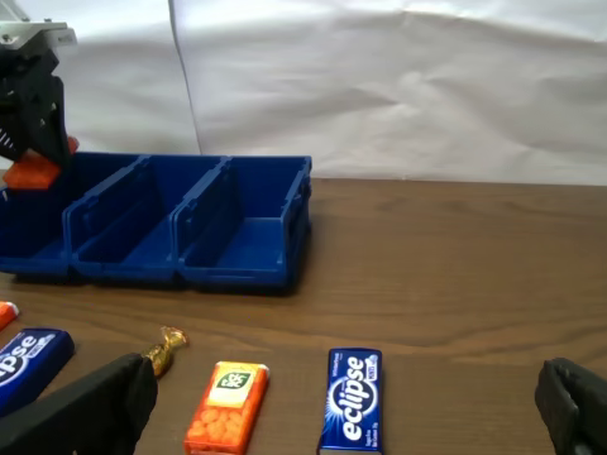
Could you tell me how far to the left or right the orange box at (220,429) is from the fingers? Give it in m. A rough figure will do. Tell me briefly. -> Best guess: 0.08 m left.
To have my jaws aim straight at the orange box at (220,429), which way in my camera view: up or down? Answer in a sentence. -> The gripper should go down.
Would the jaws have to travel up or down in the wrist-cam image to be aimed directly at the blue mint box at (353,417)? Tell me briefly. -> Looks like down.
How far ahead of the fingertips is the orange box at (220,429), measured along the gripper's pointing direction? Give it in m. A rough figure will do. Tell me briefly. -> Roughly 0.09 m.
Distance of the blue mint box at (353,417) from the lens? Give it in m. A rough figure will do. Tell me briefly. -> Roughly 0.25 m.
